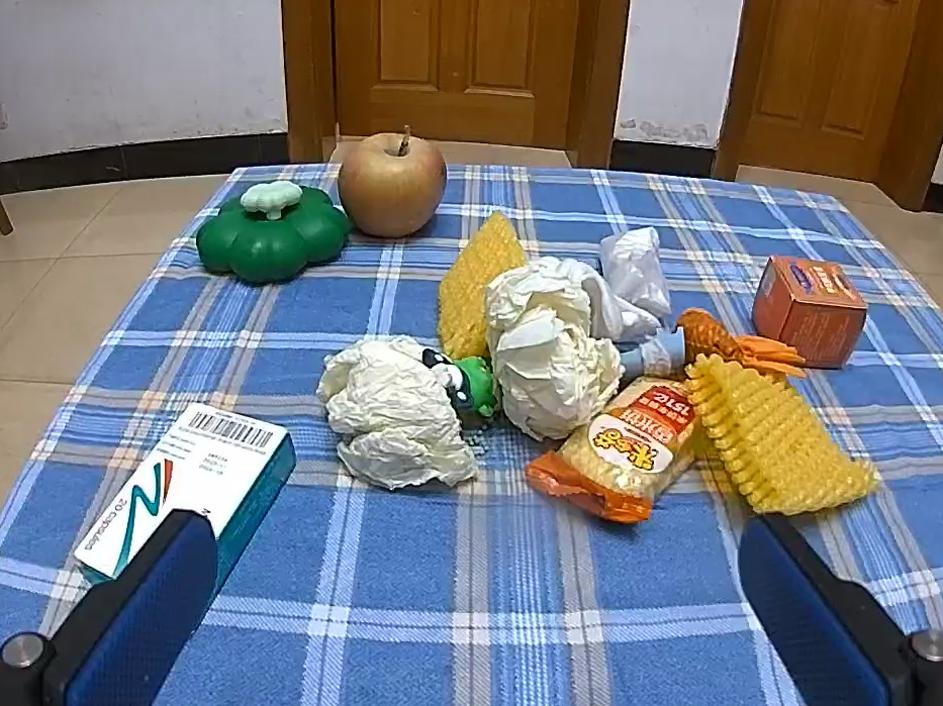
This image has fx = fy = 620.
Prompt: In a coordinate system for this image where y increases upward, would the apple get a lower y value than the white tissue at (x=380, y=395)?
Response: no

Prompt: To make the apple as far from the camera as the white tissue, which way would the apple need to move, toward the camera or away from the camera?
Response: toward the camera

